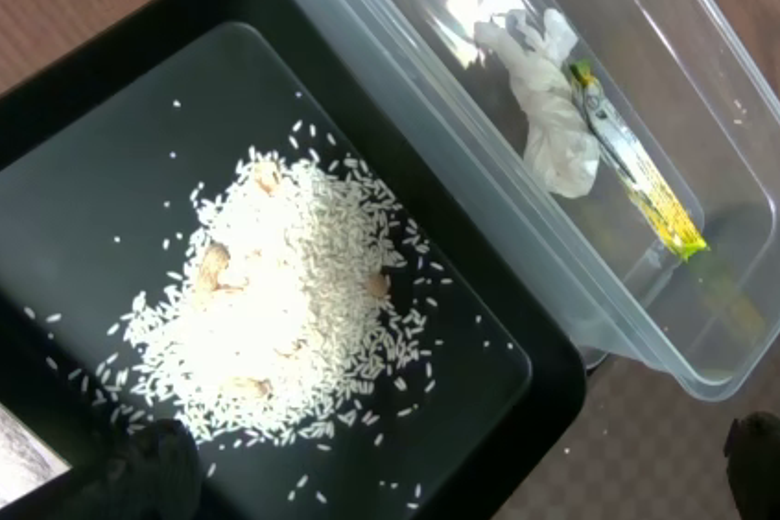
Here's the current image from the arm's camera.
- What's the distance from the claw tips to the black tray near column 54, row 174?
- The fingertips are 24.4 cm from the black tray near column 54, row 174.
